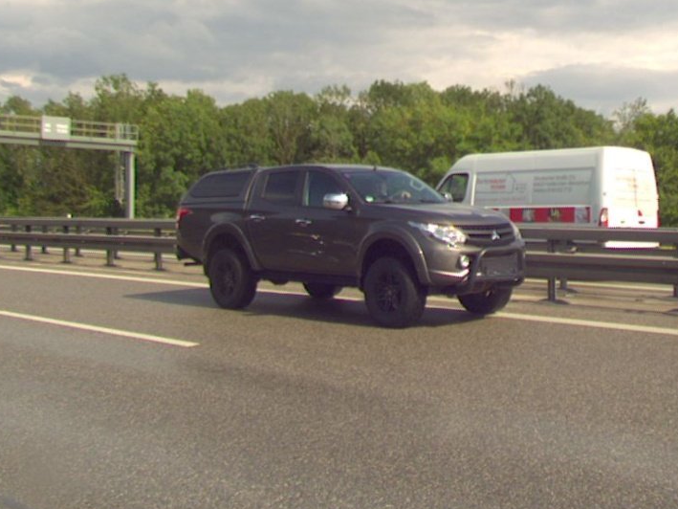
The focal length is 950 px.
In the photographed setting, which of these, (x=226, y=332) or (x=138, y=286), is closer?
(x=226, y=332)

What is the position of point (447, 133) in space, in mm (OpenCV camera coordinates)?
(6134, -6688, 53476)

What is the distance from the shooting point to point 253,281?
13.7m

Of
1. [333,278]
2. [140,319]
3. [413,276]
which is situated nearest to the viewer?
[413,276]

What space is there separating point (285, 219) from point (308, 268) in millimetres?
648

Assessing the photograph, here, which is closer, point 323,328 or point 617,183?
point 323,328

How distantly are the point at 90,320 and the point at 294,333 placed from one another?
113 inches

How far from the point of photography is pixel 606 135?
56.2 meters

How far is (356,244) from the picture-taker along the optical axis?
11323mm

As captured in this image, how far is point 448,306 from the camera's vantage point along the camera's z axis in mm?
11898

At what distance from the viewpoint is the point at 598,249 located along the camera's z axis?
1467cm

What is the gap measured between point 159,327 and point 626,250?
23.7 feet

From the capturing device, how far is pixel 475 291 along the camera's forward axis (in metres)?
11.4

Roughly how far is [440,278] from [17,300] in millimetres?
7315

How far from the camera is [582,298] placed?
13696 mm

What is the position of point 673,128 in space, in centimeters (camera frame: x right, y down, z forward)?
(2143, -781, 5880)

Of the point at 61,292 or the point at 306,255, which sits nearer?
the point at 306,255

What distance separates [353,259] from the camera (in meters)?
10.9

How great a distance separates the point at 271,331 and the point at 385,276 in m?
1.38

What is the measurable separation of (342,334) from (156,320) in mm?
2768

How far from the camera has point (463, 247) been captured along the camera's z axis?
11.3 meters

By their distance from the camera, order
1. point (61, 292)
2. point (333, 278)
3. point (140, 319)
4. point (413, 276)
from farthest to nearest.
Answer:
1. point (61, 292)
2. point (140, 319)
3. point (333, 278)
4. point (413, 276)

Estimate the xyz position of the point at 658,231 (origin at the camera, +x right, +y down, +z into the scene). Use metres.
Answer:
(4.63, -0.32, 13.40)
